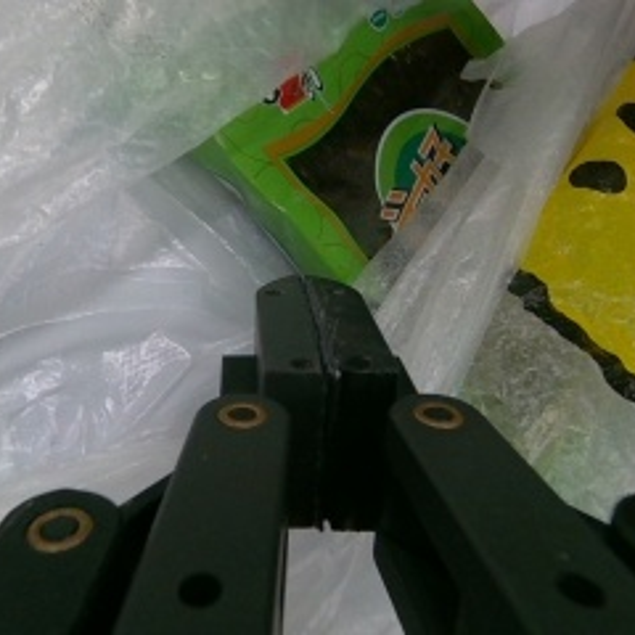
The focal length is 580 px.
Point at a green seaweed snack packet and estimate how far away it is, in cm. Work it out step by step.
Pixel: (337, 152)
Opposite edges: (319, 63), (432, 186)
Apparent size = sqrt((432 - 319)^2 + (186 - 63)^2) = 167 px
Physical size ≈ 4.2 cm
Distance = focal length * physical size / apparent size = 580 * 4.2 / 167 = 14.6 cm
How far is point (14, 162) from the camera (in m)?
0.122
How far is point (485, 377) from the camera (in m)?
0.126
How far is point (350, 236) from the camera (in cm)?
12.7
